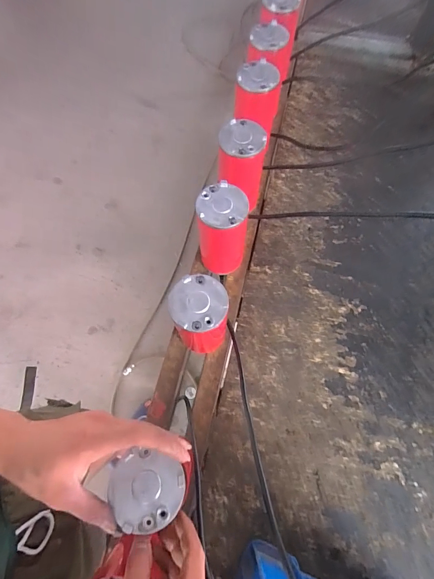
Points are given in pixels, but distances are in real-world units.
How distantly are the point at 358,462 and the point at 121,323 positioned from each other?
1148 millimetres

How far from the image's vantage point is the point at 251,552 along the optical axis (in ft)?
1.41

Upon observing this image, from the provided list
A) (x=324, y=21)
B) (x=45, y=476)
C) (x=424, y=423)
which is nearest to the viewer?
(x=45, y=476)

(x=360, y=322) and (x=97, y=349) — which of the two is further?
(x=97, y=349)

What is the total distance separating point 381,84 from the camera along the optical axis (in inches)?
30.62

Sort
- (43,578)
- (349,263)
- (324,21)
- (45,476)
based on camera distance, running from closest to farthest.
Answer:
(45,476) → (43,578) → (349,263) → (324,21)

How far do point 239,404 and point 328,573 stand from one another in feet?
0.81

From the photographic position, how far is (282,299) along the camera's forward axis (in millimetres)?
573

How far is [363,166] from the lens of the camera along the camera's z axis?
0.68m

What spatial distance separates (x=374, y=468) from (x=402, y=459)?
47 mm

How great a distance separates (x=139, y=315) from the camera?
4.680 feet

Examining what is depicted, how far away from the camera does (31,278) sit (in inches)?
59.30

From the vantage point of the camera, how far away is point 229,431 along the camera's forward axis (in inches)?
19.31

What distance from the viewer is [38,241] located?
1577mm

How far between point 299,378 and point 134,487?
12.27 inches

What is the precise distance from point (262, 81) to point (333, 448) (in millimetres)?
615

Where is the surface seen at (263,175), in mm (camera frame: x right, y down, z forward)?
(100, -246, 672)

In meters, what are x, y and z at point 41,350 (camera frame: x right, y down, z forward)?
(-0.774, 0.269, 1.368)

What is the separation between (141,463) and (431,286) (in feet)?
1.90

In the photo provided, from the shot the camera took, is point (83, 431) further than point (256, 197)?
No

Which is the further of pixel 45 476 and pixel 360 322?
pixel 360 322

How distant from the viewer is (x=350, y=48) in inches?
34.08

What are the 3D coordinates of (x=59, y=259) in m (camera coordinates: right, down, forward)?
(-0.773, -0.147, 1.526)
